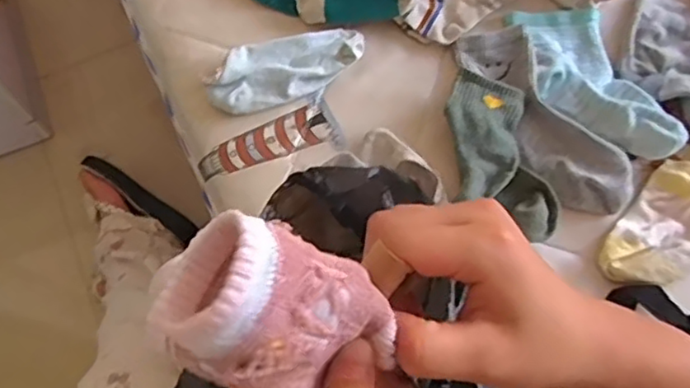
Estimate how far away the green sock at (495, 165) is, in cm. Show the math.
Endpoints: (476, 73), (530, 240)
Actual size ~ 16.5 cm
Size in the image = sqrt((530 - 476)**2 + (240 - 73)**2) = 176 px
Focal length ~ 640 px
Depth = focal length * actual size / size in the image = 640 * 16.5 / 176 = 60.0 cm
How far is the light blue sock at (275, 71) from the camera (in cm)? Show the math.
Endpoints: (206, 87), (362, 55)
Actual size ~ 16.4 cm
Size in the image = sqrt((362 - 206)**2 + (87 - 55)**2) = 159 px
Depth = focal length * actual size / size in the image = 640 * 16.4 / 159 = 66.0 cm
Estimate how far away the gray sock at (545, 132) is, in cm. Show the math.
Endpoints: (458, 163), (632, 163)
Actual size ~ 16.6 cm
Size in the image = 632 - 458 = 174 px
Depth = focal length * actual size / size in the image = 640 * 16.6 / 174 = 61.1 cm
